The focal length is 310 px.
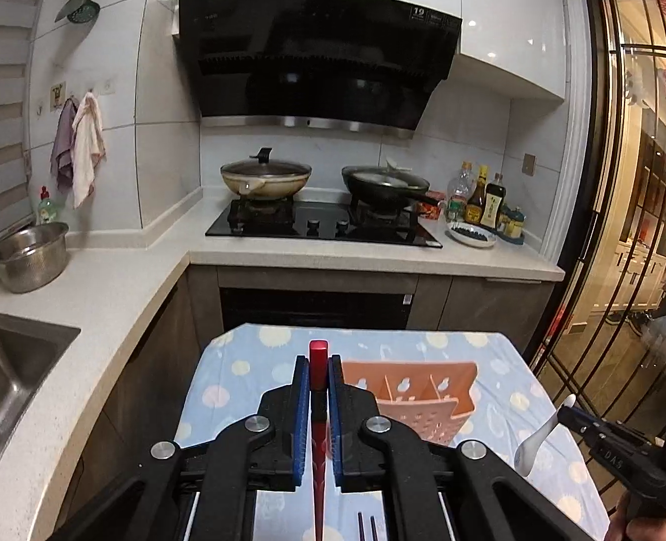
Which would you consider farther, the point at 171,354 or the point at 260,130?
the point at 260,130

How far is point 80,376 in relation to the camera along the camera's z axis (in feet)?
1.118

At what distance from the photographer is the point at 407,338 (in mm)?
629

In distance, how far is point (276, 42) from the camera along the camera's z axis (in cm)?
75.9

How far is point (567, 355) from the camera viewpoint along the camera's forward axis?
3.281 ft

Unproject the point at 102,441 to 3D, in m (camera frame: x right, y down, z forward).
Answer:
(-0.373, 0.276, 0.338)

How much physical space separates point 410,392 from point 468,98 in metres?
1.382

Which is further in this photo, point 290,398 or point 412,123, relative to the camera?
point 412,123

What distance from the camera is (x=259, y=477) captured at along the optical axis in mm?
60

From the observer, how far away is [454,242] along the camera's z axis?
1051 mm

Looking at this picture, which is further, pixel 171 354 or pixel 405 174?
pixel 405 174

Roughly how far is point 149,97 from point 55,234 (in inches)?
18.19

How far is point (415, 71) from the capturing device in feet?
2.786

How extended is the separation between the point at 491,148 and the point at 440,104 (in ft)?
1.150

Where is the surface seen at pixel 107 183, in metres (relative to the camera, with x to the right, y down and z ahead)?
(-0.631, -0.254, 0.673)

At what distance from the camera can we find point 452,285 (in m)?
0.937

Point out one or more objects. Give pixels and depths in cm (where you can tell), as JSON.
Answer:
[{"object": "holder", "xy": [418, 390], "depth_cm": 38.7}, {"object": "steel bowl", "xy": [30, 257]}, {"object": "blue dotted tablecloth", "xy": [237, 360], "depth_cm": 52.3}, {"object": "red chopstick", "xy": [318, 485]}]

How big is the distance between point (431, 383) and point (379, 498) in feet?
0.560
